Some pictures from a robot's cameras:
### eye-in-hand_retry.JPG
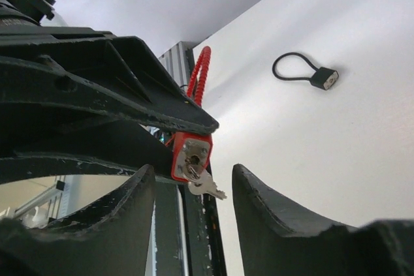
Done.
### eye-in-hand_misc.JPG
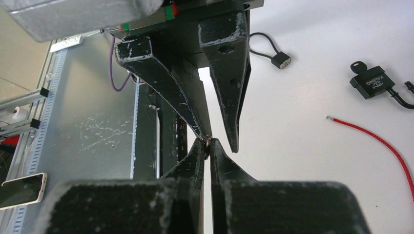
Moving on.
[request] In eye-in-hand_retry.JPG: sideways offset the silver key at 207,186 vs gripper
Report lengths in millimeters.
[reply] Right: 8 mm.
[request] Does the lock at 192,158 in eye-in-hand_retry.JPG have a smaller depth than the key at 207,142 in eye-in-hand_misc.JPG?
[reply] No.
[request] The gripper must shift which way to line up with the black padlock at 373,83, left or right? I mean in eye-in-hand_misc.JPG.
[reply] Right.
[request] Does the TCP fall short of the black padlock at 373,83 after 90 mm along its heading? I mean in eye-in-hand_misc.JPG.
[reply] Yes.
